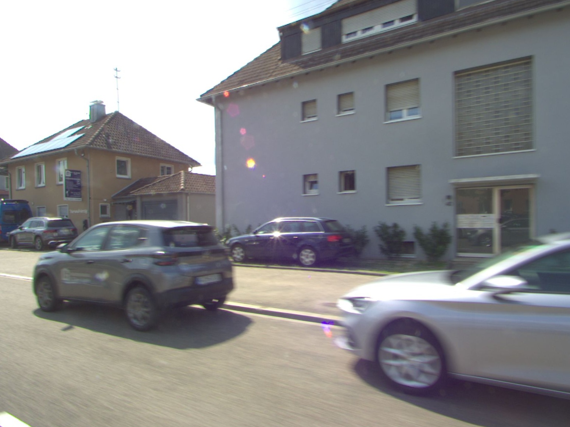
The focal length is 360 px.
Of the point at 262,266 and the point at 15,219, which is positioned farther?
the point at 15,219

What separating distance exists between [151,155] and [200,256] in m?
20.9

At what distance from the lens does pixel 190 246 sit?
5491mm

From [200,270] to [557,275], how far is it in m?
4.49

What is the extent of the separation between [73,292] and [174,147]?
23205 millimetres

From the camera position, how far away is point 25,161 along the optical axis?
84.5ft

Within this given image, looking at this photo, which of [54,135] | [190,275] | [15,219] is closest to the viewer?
[190,275]

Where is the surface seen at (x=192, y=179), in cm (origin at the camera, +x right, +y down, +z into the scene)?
(-535, -189, 2088)

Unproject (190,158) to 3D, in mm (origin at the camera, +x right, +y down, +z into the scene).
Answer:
(-7375, -4150, 28279)

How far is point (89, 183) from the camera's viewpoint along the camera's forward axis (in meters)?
21.7

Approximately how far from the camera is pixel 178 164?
27.4 metres

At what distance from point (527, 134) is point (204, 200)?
15.2 metres

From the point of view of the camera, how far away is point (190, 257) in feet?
17.8

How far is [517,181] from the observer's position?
10.5 m

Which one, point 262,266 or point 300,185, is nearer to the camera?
point 262,266

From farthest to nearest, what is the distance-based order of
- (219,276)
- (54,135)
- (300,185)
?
(54,135)
(300,185)
(219,276)

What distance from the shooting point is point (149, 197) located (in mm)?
20434

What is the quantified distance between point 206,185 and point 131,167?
6.43 m

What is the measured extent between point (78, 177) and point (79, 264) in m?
18.6

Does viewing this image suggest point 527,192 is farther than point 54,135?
No

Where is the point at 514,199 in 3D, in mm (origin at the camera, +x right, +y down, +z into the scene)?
(6876, -391, 10878)

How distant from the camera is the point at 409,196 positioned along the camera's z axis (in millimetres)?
12335

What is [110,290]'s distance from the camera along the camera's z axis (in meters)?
5.61
